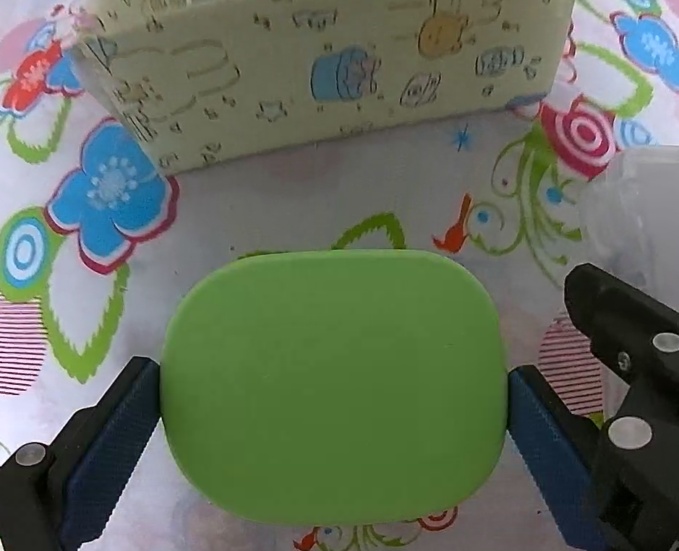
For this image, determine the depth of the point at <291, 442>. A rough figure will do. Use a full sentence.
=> The point at <291, 442> is at a depth of 10 centimetres.
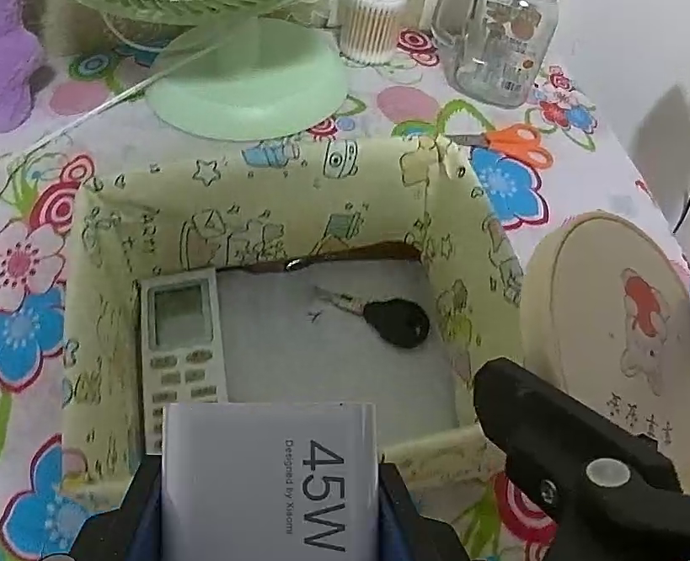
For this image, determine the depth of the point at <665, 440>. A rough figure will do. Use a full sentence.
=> The point at <665, 440> is at a depth of 11 centimetres.
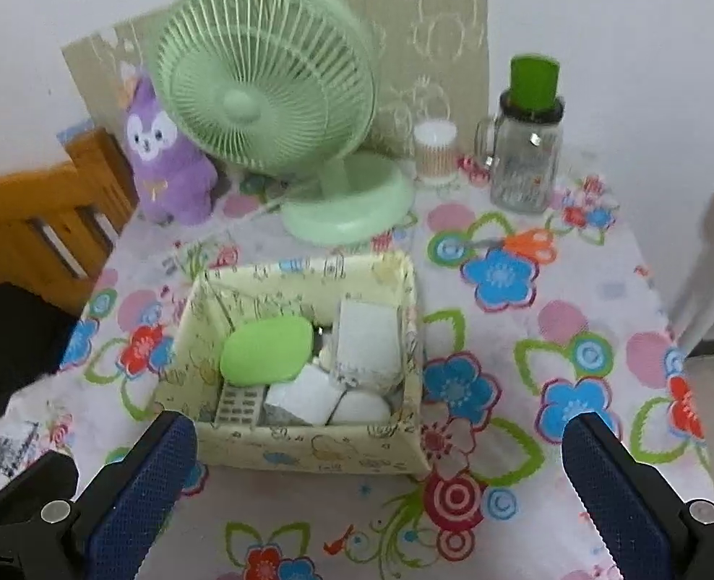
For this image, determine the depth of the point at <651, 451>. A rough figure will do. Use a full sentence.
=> The point at <651, 451> is at a depth of 31 centimetres.
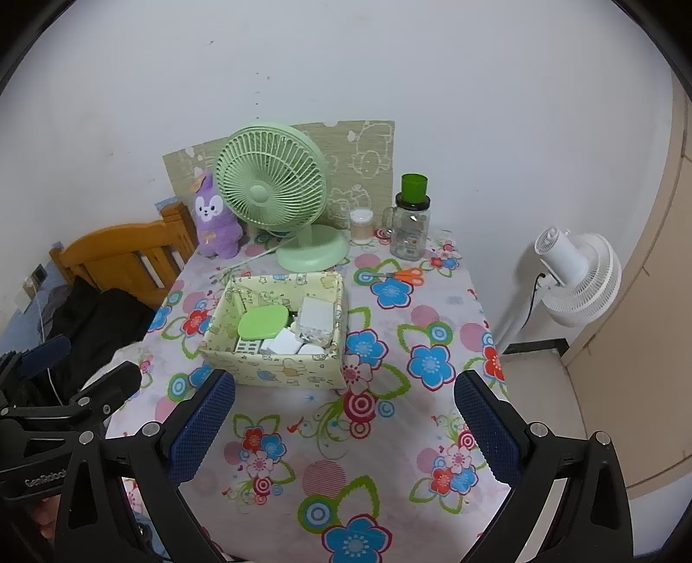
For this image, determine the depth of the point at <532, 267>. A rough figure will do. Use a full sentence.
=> The point at <532, 267> is at a depth of 76 centimetres.
